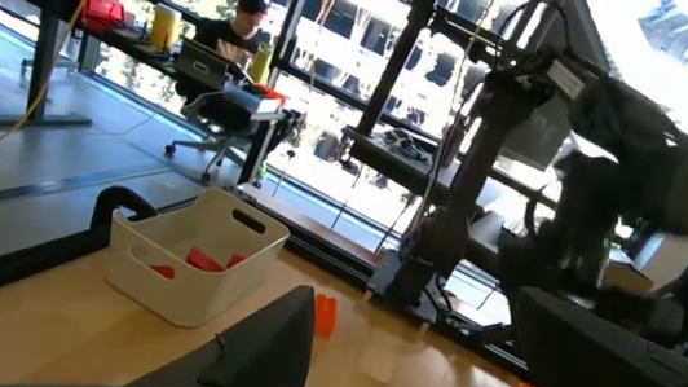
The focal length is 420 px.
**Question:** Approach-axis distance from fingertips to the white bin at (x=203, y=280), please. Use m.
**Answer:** approximately 0.291m

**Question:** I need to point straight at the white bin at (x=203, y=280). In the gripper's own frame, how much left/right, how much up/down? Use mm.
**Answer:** left: 188mm, then down: 133mm

